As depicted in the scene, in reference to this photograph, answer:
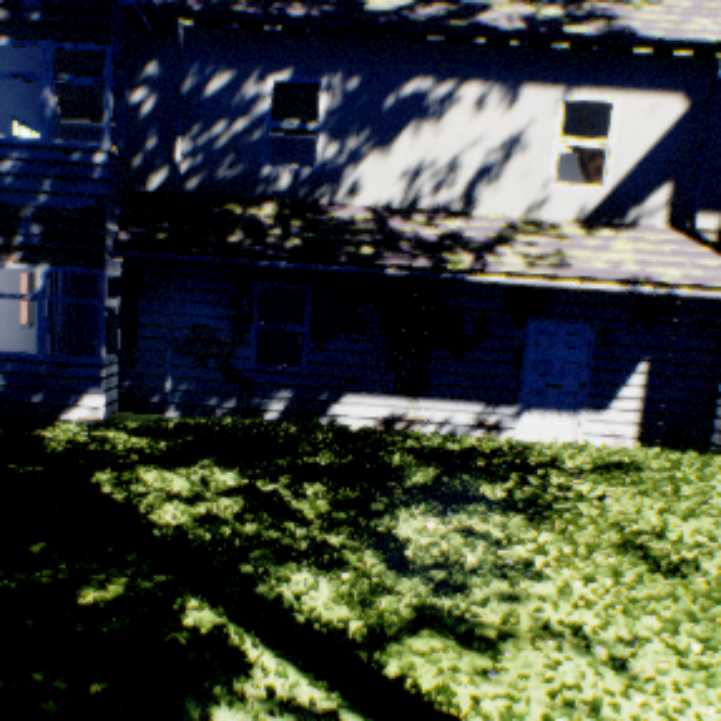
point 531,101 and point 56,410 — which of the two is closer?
point 56,410

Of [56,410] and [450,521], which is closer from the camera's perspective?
[450,521]

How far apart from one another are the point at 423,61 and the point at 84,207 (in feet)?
20.6

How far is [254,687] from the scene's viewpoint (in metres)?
6.00

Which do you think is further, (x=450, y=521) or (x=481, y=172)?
(x=481, y=172)

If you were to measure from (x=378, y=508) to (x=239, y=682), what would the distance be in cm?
433

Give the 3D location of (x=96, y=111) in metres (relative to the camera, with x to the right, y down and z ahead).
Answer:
(-7.79, -7.17, 23.65)

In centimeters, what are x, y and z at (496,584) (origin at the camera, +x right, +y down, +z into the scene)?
(136, 232, 821)

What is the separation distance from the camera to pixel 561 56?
47.6 feet

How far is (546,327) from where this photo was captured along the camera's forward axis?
48.8 feet

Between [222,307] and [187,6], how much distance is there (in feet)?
16.6

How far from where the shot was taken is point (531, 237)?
14.2 m

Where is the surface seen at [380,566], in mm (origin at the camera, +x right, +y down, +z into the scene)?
(186, 2178, 8293)

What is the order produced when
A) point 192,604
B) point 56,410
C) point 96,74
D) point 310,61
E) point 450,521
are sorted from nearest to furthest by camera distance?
point 192,604 → point 450,521 → point 56,410 → point 310,61 → point 96,74

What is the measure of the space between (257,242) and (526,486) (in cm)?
584

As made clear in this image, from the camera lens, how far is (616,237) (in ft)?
47.3

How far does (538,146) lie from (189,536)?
9.52 m

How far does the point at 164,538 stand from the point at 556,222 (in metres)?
9.26

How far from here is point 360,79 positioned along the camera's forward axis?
14380 millimetres

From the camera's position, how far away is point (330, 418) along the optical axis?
14774 mm

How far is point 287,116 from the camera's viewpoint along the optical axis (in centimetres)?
2376

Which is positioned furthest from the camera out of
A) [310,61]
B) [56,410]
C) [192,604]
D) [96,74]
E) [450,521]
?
[96,74]

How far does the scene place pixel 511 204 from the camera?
14656 mm
